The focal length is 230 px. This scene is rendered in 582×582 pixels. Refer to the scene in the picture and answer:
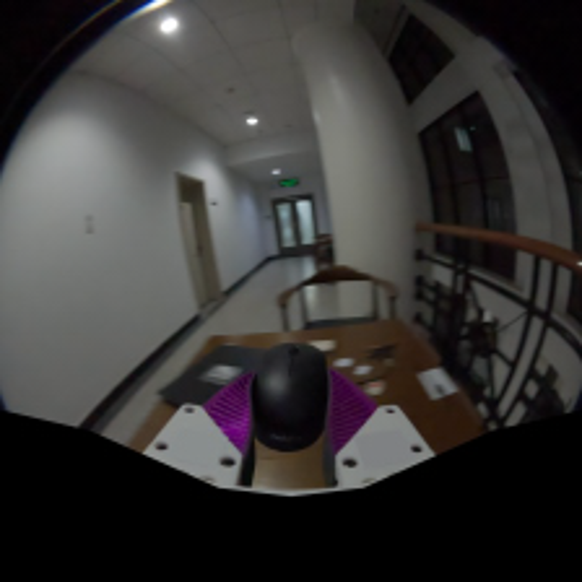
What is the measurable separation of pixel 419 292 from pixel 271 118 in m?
3.545

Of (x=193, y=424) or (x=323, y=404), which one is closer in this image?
(x=193, y=424)

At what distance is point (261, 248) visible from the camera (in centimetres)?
702.6

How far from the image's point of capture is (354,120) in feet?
4.031

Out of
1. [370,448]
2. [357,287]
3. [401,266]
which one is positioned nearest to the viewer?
[370,448]

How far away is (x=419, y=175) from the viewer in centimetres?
137.3

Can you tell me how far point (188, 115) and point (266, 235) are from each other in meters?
5.133

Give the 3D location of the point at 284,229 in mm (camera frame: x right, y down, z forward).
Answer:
(-224, -1952, 7197)

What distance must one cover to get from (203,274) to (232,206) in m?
1.756

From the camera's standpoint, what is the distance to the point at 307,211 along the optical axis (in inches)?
272.08

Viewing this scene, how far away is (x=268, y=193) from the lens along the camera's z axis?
22.522 feet

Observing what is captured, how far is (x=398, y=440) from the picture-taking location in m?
0.072

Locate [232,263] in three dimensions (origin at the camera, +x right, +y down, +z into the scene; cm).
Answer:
(-122.9, -55.4, 462.9)

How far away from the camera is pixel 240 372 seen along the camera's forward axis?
1.853 feet

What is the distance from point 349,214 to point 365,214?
0.135 metres

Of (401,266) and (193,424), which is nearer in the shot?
(193,424)

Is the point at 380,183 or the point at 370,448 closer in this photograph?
the point at 370,448

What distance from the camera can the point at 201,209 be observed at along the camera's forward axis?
3421 mm

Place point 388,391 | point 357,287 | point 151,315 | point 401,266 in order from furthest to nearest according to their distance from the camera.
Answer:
1. point 151,315
2. point 357,287
3. point 401,266
4. point 388,391

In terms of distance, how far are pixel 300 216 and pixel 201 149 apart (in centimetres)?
437.7

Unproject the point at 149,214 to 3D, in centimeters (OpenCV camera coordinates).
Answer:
(-152.2, -81.3, 198.9)

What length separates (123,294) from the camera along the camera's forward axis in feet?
5.389

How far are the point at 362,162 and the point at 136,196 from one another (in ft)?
6.814
